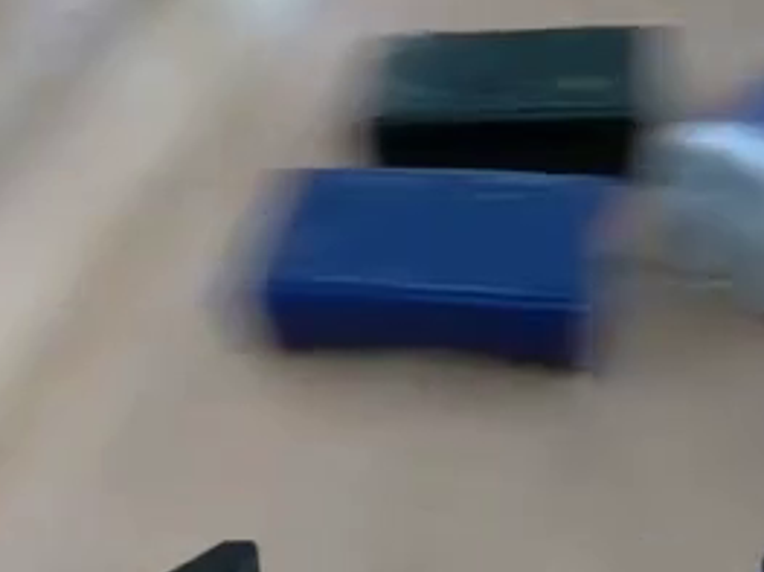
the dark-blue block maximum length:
2.2 inches
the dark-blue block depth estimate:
6.3 inches
